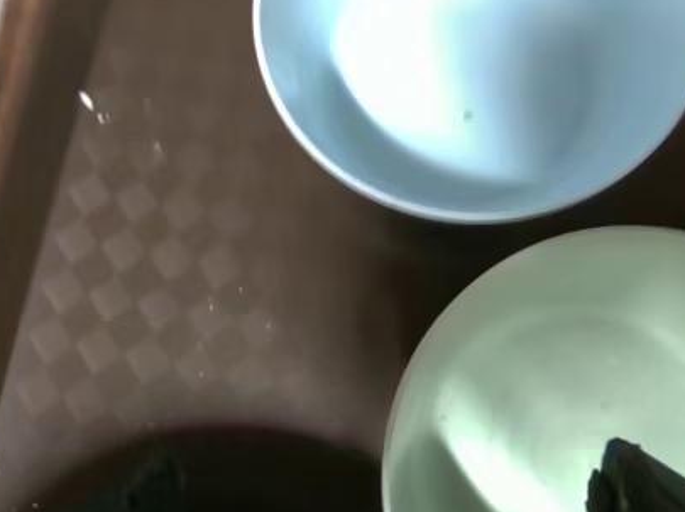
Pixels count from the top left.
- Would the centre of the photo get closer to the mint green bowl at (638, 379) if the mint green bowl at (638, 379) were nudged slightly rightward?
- No
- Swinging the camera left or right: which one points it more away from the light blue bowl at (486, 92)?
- Left
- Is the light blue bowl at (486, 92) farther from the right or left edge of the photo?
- Left
